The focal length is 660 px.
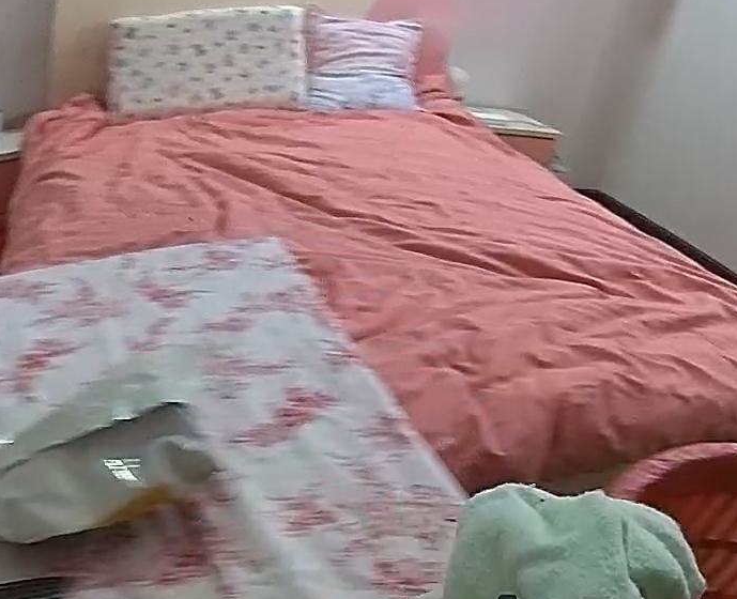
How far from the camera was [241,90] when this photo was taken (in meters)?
2.17

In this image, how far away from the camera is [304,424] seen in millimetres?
345

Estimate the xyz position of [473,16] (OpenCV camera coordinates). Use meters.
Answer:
(0.379, -1.259, 2.705)

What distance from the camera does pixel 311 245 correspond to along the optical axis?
1.24m

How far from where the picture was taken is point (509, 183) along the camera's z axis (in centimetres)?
176.6

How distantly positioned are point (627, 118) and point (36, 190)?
2.79 m

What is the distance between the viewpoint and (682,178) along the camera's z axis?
9.457 feet

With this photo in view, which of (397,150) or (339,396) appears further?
(397,150)

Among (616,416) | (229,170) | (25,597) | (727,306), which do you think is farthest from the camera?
(229,170)

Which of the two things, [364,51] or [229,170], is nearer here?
[229,170]

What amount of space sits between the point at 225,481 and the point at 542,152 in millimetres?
2598

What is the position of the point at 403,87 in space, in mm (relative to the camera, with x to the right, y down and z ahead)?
(96, -808, 2429)

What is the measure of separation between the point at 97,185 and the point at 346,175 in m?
0.62

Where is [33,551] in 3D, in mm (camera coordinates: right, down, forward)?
(-155, 97, 252)

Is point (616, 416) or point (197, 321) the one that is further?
point (616, 416)

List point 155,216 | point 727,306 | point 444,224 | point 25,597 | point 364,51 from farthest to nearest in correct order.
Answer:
point 364,51, point 444,224, point 155,216, point 727,306, point 25,597

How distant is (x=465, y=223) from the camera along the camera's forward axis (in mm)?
1457

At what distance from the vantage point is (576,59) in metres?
2.98

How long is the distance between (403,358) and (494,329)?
0.17 meters

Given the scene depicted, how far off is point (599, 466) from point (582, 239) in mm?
742

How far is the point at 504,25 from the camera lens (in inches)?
109.27

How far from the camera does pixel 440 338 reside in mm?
931

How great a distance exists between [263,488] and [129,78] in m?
2.07
